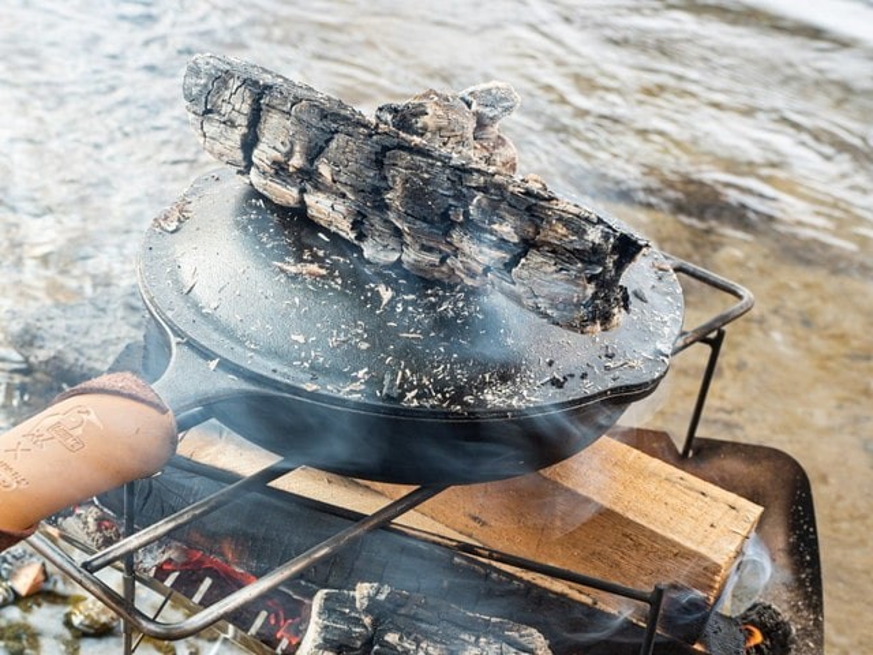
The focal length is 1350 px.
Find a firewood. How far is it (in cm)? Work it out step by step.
Position in the image: (418, 186)
Edge pixels: (184, 83), (622, 288)
Apparent size = √((622 − 184)² + (288 − 83)²) = 484 px
Physical size ≈ 21.4 cm
Depth = focal length × physical size / apparent size = 1350 × 21.4 / 484 = 59.7 cm
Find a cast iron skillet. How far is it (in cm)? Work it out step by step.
Position in the image: (382, 351)
Edge pixels: (145, 298), (648, 392)
Apparent size = √((648 − 145)² + (392 − 298)²) = 512 px
Physical size ≈ 22.5 cm
Depth = focal length × physical size / apparent size = 1350 × 22.5 / 512 = 59.3 cm
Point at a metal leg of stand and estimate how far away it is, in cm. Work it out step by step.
Position in the image: (703, 389)
Edge pixels: (685, 457), (719, 329)
Apparent size = √((719 − 685)² + (457 − 329)²) = 132 px
Physical size ≈ 7.6 cm
Depth = focal length × physical size / apparent size = 1350 × 7.6 / 132 = 77.7 cm
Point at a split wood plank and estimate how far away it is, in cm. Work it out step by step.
Position in the image: (610, 521)
Edge pixels: (362, 483), (746, 541)
Apparent size = √((746 − 362)² + (541 − 483)²) = 388 px
Physical size ≈ 20.5 cm
Depth = focal length × physical size / apparent size = 1350 × 20.5 / 388 = 71.3 cm
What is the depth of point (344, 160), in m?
0.60
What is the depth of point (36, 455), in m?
0.54
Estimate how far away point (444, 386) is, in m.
0.58
